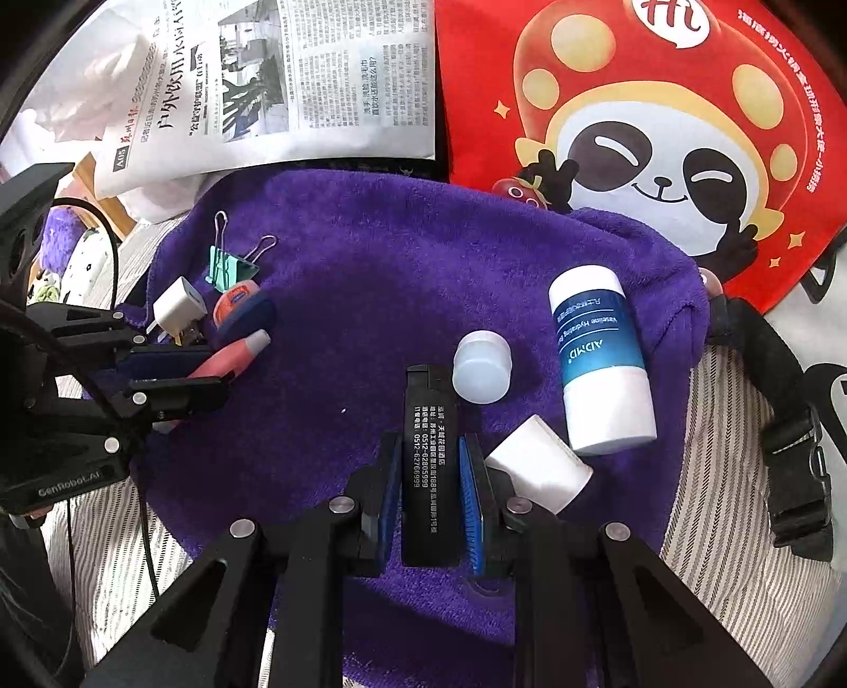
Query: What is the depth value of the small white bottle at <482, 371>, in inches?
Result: ~4.7 in
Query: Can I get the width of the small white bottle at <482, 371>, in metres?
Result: ~0.022 m
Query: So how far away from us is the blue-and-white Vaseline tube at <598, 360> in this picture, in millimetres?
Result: ~105 mm
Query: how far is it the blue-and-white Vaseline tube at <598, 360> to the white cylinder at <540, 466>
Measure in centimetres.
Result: ~4.3 cm
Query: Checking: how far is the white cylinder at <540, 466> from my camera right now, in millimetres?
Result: ~97 mm
